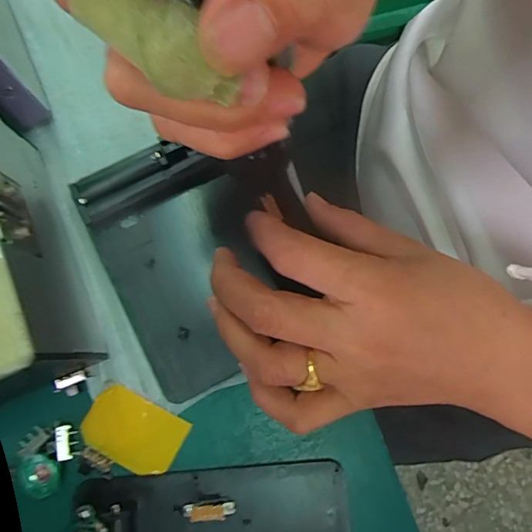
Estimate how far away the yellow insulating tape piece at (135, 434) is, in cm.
22.4
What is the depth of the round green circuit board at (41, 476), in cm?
21.8
